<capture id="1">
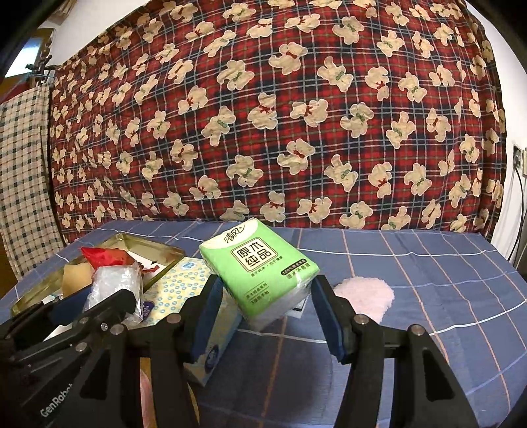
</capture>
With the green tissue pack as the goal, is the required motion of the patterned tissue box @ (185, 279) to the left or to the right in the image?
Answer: right
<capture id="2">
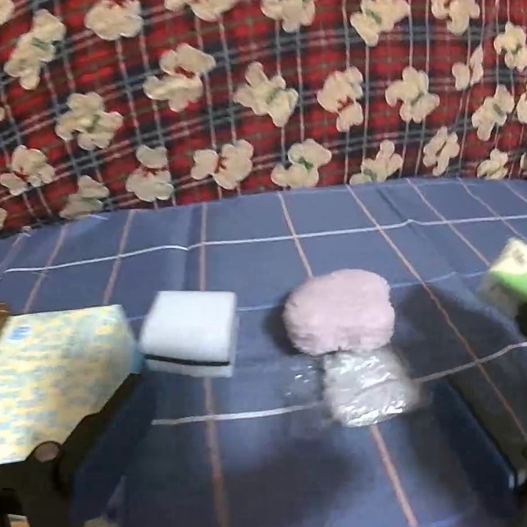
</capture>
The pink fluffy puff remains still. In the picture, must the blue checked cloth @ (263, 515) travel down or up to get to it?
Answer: up
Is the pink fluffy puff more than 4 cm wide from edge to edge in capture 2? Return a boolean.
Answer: True
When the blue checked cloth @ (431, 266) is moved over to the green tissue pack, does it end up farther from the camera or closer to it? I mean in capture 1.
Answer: closer
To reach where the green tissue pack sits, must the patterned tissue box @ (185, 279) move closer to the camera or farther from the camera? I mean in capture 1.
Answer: closer
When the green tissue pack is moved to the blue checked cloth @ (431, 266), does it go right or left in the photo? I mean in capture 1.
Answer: right
